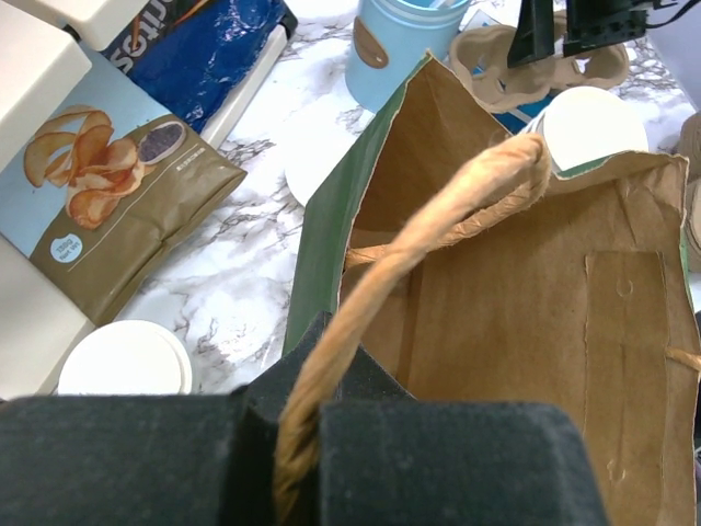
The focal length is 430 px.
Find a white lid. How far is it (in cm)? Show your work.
Pixel: (133, 356)
Edge pixels: (68, 357), (187, 357)
Size in the image = 187 − 68 = 119 px
True size ≈ 8.0 cm
Distance = focal length × true size ÷ size in the image = 430 × 8.0 ÷ 119 = 28.9 cm
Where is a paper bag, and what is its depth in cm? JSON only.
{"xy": [559, 306], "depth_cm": 20.6}
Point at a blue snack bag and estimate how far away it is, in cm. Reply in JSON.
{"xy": [186, 52], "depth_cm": 42.0}
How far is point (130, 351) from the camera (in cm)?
30.0
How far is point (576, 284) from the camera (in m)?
0.198
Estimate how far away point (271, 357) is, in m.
0.425
